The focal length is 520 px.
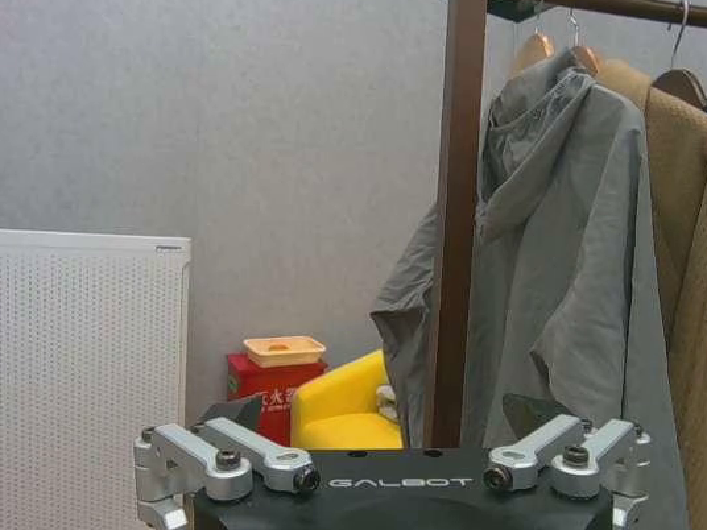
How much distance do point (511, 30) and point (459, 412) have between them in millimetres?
2448

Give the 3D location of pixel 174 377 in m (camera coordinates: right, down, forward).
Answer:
(-0.530, 0.336, 1.529)

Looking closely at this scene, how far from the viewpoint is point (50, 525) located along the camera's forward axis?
1410mm

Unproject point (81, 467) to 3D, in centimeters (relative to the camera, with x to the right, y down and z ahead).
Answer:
(-76.6, 57.0, 143.3)

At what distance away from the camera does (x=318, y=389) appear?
188.6cm

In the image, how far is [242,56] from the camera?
1.998 m

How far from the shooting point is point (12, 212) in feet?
5.501

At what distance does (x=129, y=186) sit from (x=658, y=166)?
174.9 cm

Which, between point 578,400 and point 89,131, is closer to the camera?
point 578,400

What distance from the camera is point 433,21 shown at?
2392 mm

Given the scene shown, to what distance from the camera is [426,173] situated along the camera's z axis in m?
2.430

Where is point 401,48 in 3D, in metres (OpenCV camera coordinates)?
(0.213, -0.956, 2.323)

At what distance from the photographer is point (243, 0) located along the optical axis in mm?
1986

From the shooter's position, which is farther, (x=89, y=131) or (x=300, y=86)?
(x=300, y=86)

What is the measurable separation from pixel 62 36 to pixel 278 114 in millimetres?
764

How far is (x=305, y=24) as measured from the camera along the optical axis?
210.8 cm

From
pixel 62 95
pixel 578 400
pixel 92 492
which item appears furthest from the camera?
pixel 62 95

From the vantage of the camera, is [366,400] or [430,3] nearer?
[366,400]

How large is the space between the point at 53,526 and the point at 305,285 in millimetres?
1191

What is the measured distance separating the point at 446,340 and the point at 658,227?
0.260m

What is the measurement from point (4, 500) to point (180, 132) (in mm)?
1277

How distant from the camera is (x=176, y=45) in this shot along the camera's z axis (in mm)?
1884

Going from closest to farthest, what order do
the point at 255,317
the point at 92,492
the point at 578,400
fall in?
the point at 578,400, the point at 92,492, the point at 255,317
